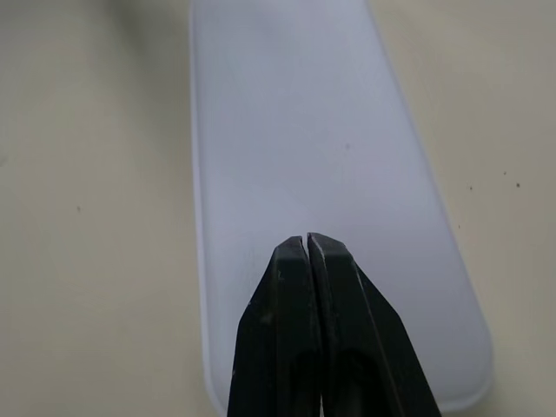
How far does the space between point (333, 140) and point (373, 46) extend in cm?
7.1

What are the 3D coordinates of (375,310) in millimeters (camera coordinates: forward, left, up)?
(66, -20, -19)

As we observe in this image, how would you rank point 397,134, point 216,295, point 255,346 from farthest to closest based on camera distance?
point 397,134
point 216,295
point 255,346

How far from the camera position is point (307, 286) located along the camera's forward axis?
0.069m

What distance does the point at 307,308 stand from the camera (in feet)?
0.213

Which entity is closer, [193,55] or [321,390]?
[321,390]

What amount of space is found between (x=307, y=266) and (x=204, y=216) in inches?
3.00

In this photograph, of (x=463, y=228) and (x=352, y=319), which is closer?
(x=352, y=319)

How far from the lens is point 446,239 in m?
0.138

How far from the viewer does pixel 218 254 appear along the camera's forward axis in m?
0.132

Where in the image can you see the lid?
[304,156]

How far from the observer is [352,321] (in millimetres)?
62

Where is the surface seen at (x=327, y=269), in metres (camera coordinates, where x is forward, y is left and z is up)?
(0.071, -0.011, -0.012)

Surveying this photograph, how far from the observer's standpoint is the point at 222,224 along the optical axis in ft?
0.449

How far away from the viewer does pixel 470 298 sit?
12.8 cm

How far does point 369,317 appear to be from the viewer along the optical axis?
0.207ft

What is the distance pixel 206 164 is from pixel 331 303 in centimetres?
10.5

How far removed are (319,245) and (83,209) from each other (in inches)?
5.05
